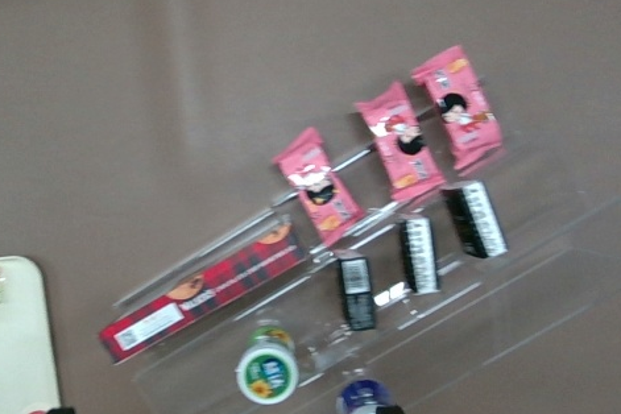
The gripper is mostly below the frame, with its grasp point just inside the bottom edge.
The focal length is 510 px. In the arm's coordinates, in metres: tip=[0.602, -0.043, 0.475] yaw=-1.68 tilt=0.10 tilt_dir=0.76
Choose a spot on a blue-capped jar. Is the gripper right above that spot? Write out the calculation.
Blue-capped jar: pixel (357, 404)
Where the gripper would land: (283, 265)
Gap right in the image ≈ 0.067 m
Gap up in the image ≈ -0.112 m
Image right, in the arm's axes = (cos(yaw), sin(yaw)) = (cos(-1.68), sin(-1.68)) = (-0.109, -0.994)
Image up, in the arm's axes = (-sin(yaw), cos(yaw)) = (0.994, -0.109)
Move = gap right × image right + gap up × image up = 0.067 × (-0.109, -0.994) + (-0.112) × (0.994, -0.109) = (-0.119, -0.054) m
Target = tip + move = (0.602, -0.043) + (-0.119, -0.054) = (0.483, -0.097) m
Length of the move = √((-0.119)² + (-0.054)²) = 0.131 m
Lined up (within 0.02 m)? 0.131 ≥ 0.02, so no
